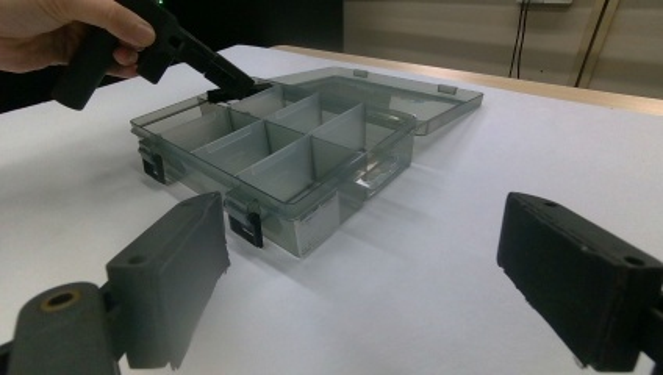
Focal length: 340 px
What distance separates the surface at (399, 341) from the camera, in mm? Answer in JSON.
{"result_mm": 151}
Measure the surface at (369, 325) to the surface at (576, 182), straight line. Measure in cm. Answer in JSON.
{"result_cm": 18.4}
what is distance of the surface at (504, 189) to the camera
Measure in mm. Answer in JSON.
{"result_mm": 233}
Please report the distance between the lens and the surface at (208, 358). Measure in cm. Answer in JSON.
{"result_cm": 15.1}
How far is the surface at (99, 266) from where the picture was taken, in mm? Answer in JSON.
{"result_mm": 203}
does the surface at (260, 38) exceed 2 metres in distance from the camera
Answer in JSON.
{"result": false}
